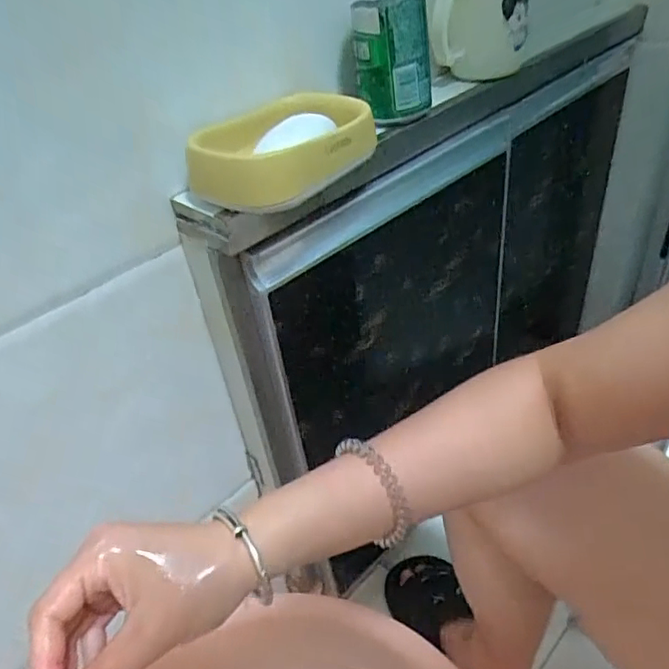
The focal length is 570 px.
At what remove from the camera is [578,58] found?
685mm

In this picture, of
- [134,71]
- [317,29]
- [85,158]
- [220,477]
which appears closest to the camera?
[85,158]

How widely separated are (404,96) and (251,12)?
18.5cm

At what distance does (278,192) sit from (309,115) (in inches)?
3.39

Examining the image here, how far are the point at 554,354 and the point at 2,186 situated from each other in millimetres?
371

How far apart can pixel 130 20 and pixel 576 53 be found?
52.9 centimetres

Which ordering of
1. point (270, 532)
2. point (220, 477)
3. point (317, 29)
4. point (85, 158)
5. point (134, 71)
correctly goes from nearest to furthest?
1. point (270, 532)
2. point (85, 158)
3. point (317, 29)
4. point (220, 477)
5. point (134, 71)

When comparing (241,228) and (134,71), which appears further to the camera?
(134,71)

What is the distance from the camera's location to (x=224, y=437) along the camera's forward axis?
1.981 ft

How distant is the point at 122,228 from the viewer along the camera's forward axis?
1.408 ft

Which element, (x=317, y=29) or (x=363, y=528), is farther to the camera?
(x=317, y=29)

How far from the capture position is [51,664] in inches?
10.23

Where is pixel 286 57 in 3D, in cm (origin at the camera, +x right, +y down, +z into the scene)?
(-5.3, -30.6, 63.3)

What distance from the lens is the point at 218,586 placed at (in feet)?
0.96

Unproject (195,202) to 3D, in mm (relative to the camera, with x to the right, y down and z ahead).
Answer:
(-101, -96, 416)

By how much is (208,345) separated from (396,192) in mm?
219

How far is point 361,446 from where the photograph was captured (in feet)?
1.12

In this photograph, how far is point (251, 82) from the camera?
2.323ft

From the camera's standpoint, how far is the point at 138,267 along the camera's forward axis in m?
0.44

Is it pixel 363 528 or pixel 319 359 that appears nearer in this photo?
pixel 363 528

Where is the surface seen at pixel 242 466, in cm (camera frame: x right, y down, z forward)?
(-10.1, 14.5, 63.2)

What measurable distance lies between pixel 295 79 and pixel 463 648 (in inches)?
27.83

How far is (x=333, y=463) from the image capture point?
344 mm
